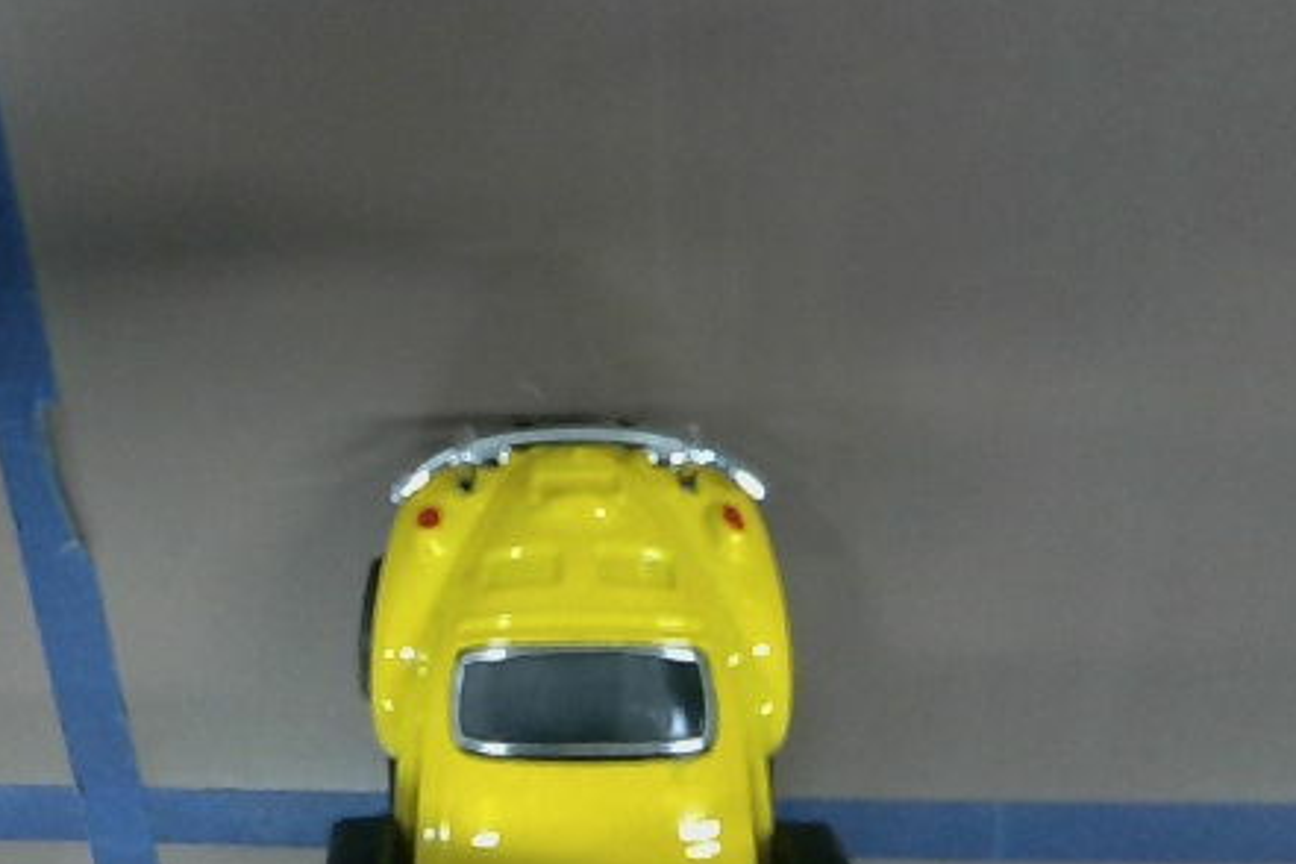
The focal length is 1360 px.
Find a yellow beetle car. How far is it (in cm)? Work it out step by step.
Pixel: (571, 633)
Edges: (392, 771), (768, 771)
Apparent span = 768 − 392 = 376 px
Actual span ≈ 3.9 cm
Distance = focal length × actual span ÷ apparent span = 1360 × 3.9 ÷ 376 = 14.1 cm
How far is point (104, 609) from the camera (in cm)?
18.4
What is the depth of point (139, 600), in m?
0.183
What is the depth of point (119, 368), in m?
0.169
